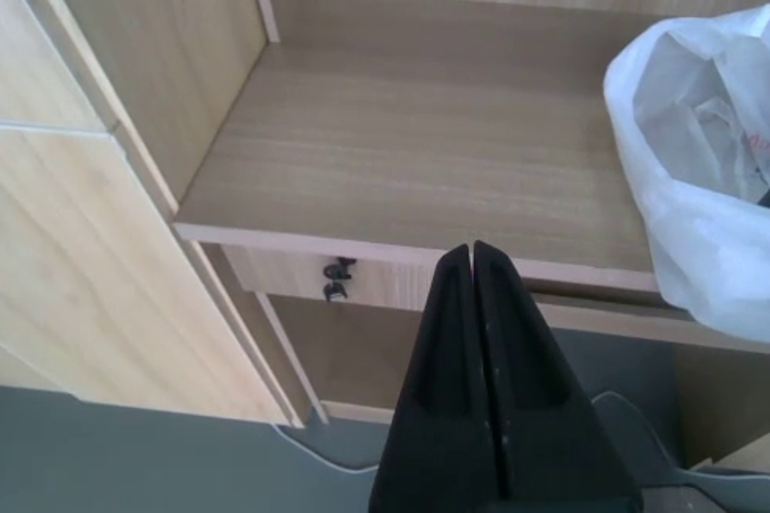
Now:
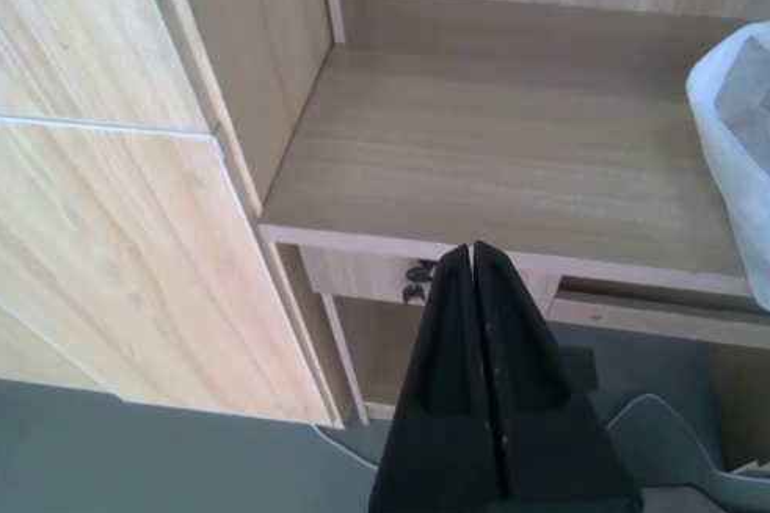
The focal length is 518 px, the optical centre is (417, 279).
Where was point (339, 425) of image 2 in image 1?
[298, 424]
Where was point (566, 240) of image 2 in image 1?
[477, 236]
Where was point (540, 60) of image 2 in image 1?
[472, 58]
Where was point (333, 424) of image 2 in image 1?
[291, 423]
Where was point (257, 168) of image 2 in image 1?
[171, 167]
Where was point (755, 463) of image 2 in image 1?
[709, 460]
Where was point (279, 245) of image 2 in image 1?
[203, 244]
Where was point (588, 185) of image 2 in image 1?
[505, 182]
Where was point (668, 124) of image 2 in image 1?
[593, 121]
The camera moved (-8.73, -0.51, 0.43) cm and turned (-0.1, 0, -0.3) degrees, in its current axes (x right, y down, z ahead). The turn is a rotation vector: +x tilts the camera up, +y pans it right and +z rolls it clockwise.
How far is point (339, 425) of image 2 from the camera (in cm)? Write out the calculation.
In image 1: (298, 424)
Lens distortion: small
Without the rotation = (298, 424) rotated by (0.1, 0, 0.3) degrees = (297, 422)
Shift in x = 297 - 339 = -42 px
Pixels from centre = 297 - 417 = -120 px
Depth = (focal length * move right - pixels from centre * move ahead) / shift = (518 * (-8.73) - (-120) * 0.43) / (-42) = (-4522.14 - (-51.6)) / (-42) = -4470.54 / (-42) = 106.4 cm
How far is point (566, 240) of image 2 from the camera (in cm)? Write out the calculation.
In image 1: (477, 236)
Lens distortion: small
Without the rotation = (477, 236) rotated by (0.1, 0, 0.3) degrees = (477, 235)
Shift in x = 477 - 566 = -89 px
Pixels from centre = 477 - 417 = 60 px
Depth = (focal length * move right - pixels from centre * move ahead) / shift = (518 * (-8.73) - 60 * 0.43) / (-89) = (-4522.14 - 25.8) / (-89) = -4547.94 / (-89) = 51.1 cm
